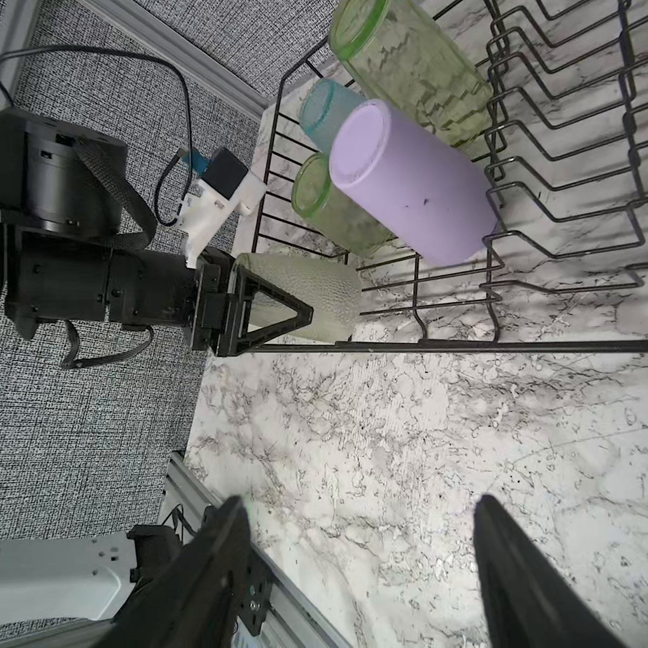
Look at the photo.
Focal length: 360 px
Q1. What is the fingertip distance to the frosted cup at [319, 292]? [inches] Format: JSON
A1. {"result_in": 10.4}

